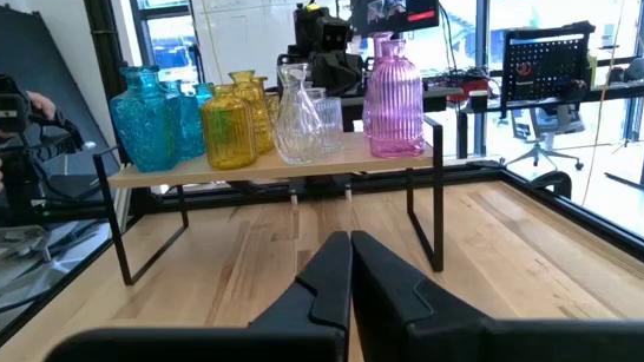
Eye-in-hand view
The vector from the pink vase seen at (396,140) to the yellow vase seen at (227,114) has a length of 19.9 centimetres.
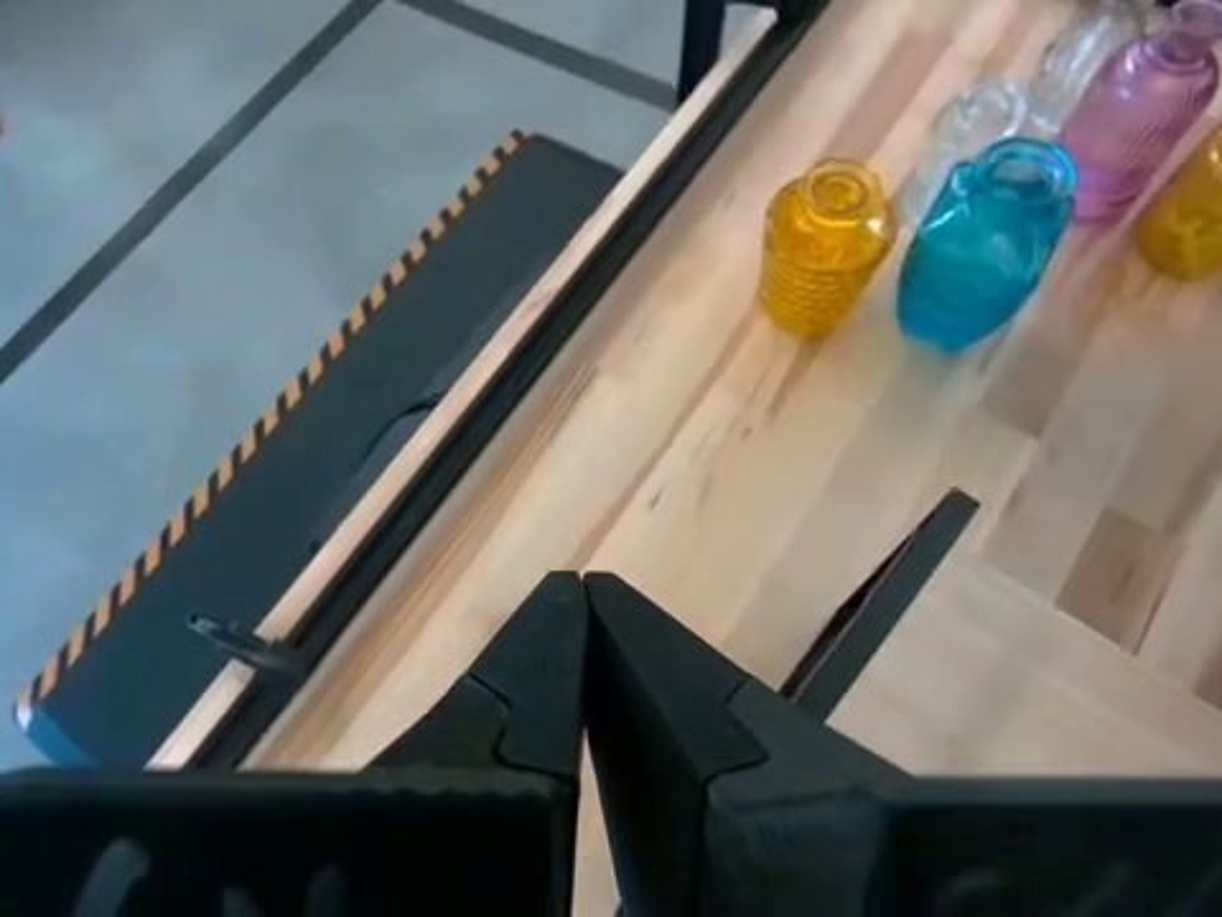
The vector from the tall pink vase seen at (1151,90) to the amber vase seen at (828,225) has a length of 20.6 centimetres.
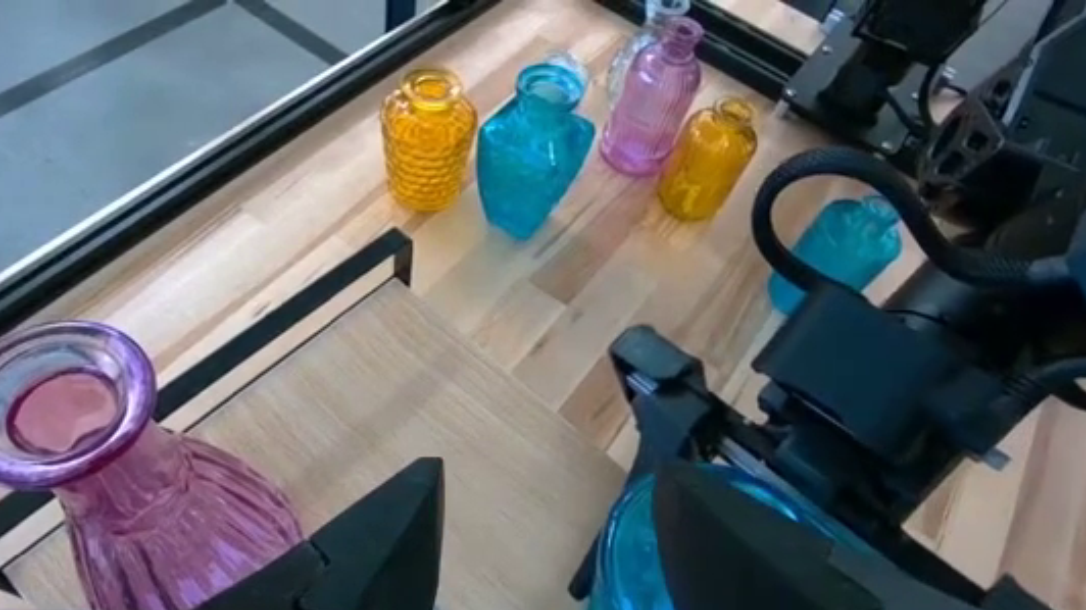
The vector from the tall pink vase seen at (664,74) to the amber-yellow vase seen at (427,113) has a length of 20.3 centimetres.
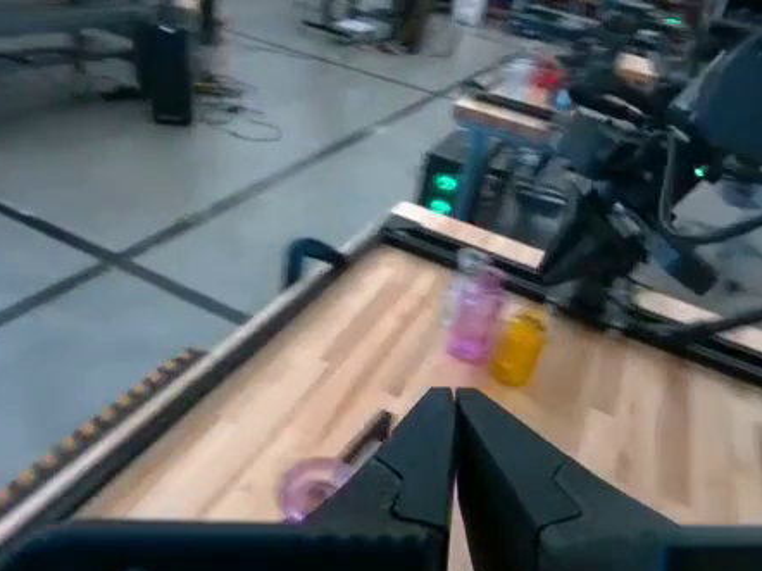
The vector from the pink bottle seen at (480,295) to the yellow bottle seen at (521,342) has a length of 8.0 centimetres.
